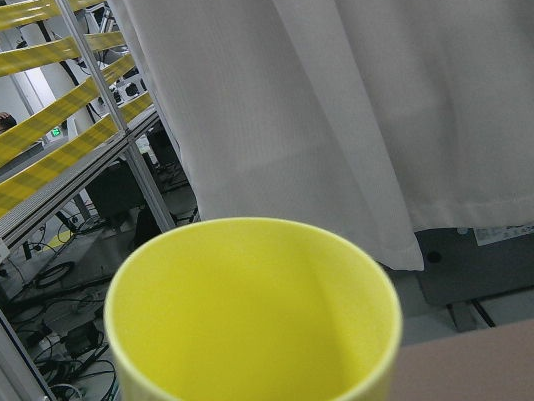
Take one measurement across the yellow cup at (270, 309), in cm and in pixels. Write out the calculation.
Real size ≈ 7.3 cm
Endpoints: (105, 309), (399, 309)
Apparent size = 399 − 105 = 294 px
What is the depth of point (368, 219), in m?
0.877
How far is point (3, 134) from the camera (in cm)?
144.7
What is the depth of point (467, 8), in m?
0.697
